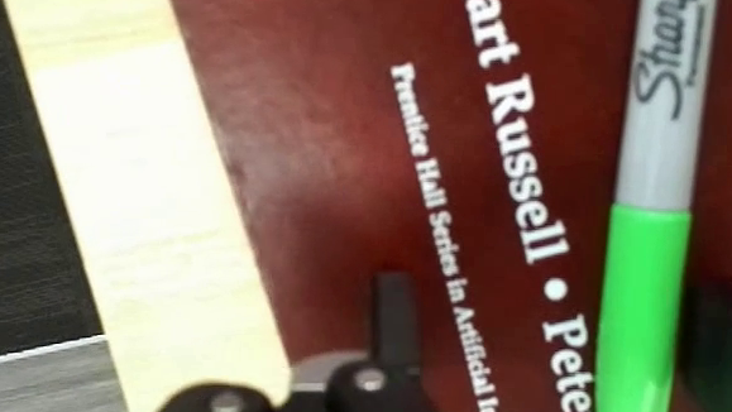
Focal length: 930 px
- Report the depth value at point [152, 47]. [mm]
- 203 mm.
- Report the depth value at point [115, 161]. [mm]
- 208 mm.
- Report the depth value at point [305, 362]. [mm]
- 176 mm.
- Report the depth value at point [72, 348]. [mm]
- 1200 mm.
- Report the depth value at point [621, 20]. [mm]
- 161 mm.
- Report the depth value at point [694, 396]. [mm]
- 164 mm.
